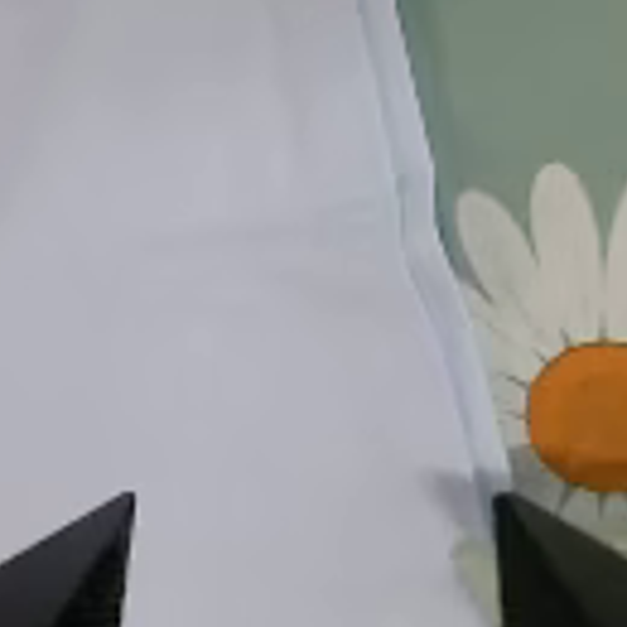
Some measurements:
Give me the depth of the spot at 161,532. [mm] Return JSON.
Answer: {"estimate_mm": 308}
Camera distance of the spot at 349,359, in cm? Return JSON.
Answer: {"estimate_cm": 27.5}
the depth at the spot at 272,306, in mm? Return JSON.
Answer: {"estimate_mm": 277}
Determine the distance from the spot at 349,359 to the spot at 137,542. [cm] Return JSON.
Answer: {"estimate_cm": 8.7}
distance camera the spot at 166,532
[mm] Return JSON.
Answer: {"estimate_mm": 307}
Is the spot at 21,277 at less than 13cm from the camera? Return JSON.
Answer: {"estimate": false}
